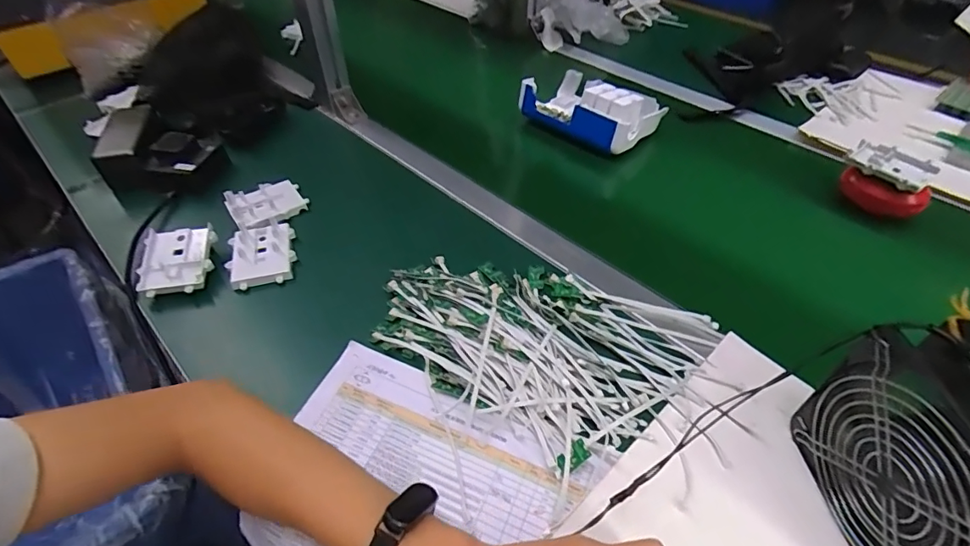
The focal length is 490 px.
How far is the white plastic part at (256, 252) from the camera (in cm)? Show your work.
Endpoints: (228, 261), (296, 261)
Real span ≈ 7.5 cm
Span in the image = 296 − 228 = 68 px
Distance from the camera = focal length × real span ÷ span in the image = 490 × 7.5 ÷ 68 = 54.0 cm
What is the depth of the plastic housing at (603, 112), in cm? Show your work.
Endpoints: (521, 82), (656, 130)
Real span ≈ 21.7 cm
Span in the image = √((656 − 521)² + (130 − 82)²) = 143 px
Distance from the camera = focal length × real span ÷ span in the image = 490 × 21.7 ÷ 143 = 74.4 cm
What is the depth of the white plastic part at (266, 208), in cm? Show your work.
Endpoints: (230, 215), (308, 199)
Real span ≈ 9.7 cm
Span in the image = √((308 − 230)² + (215 − 199)²) = 80 px
Distance from the camera = focal length × real span ÷ span in the image = 490 × 9.7 ÷ 80 = 59.4 cm
